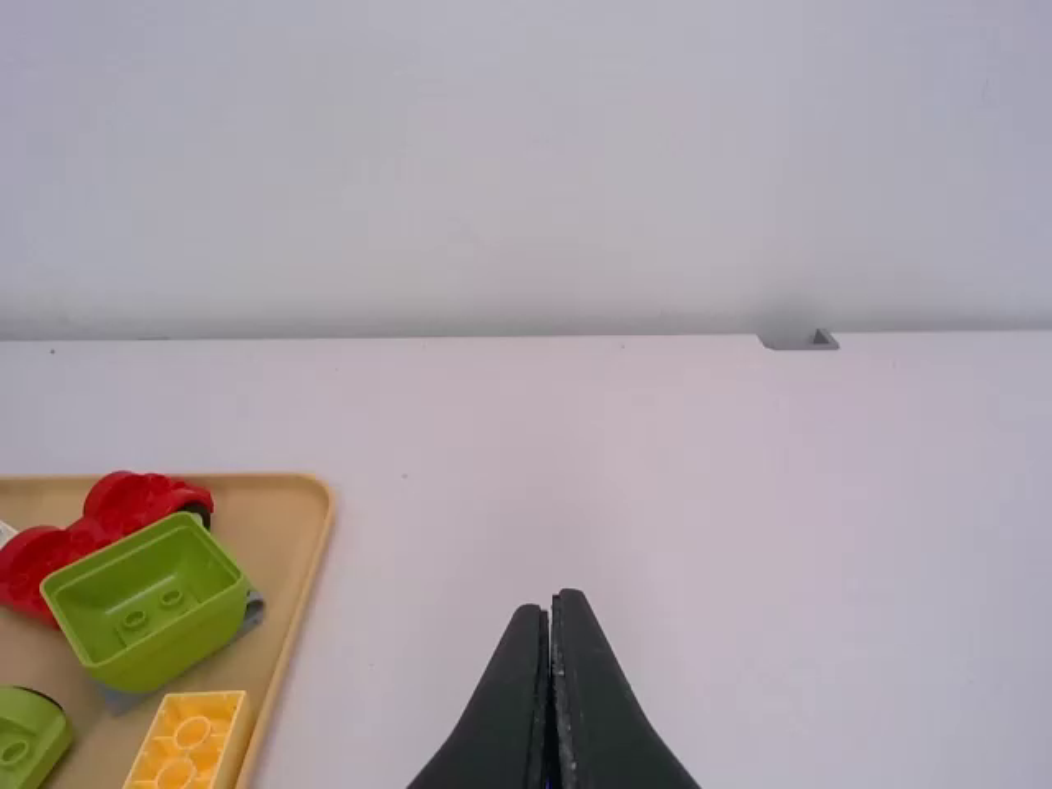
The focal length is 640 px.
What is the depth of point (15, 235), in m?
0.526
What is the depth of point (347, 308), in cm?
57.4
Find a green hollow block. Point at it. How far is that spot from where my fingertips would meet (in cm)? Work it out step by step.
Where the fingertips would meet: at (543, 633), depth ≈ 9.5 cm
Green hollow block: at (148, 604), depth ≈ 29.2 cm
Forward = object depth - fingertip depth = 29.2 - 9.5 = 19.7 cm
Right of the fingertips ≈ -18.0 cm
Down from the fingertips ≈ 5.9 cm
Straight-line distance = √(forward² + right² + down²) = √(19.7² + (-18.0)² + 5.9²) = 27.3 cm
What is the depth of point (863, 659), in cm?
30.1
